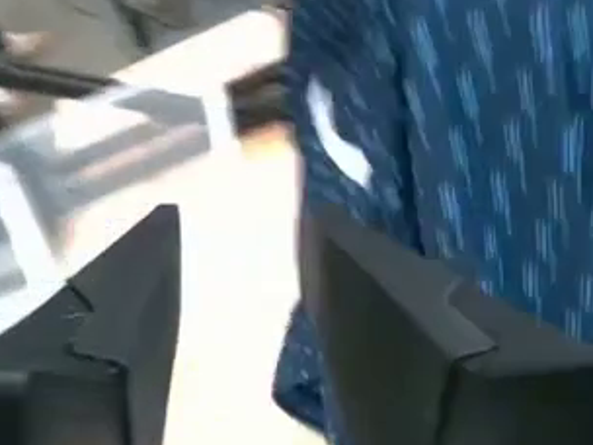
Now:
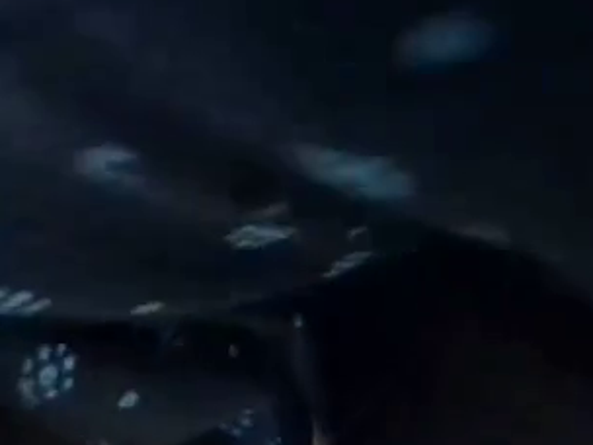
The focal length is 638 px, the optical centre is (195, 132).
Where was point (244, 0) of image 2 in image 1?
moved
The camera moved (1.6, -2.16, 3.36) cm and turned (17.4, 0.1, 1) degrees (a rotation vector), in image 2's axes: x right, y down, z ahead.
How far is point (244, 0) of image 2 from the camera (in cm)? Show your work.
Same point in image 1: it moved, so can't triangulate
Depth by eye ≈ 4.4 cm
